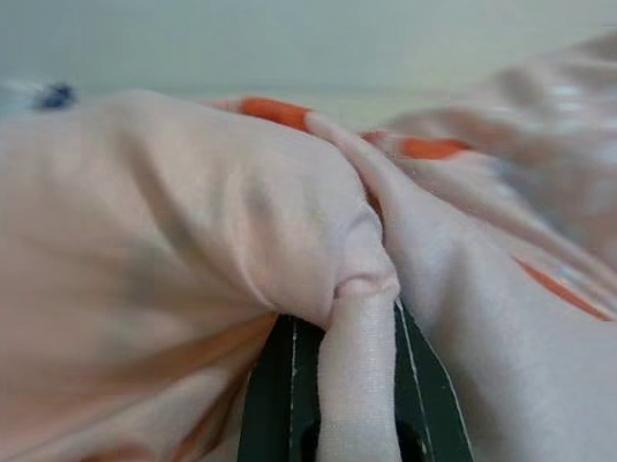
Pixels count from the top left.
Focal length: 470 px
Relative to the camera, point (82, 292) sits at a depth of 9.2 cm.
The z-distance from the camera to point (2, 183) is 9.8 cm.
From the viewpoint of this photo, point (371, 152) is 10.9 cm away.
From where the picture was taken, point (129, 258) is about 8.9 cm away.
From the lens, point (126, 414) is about 9.0 cm away.
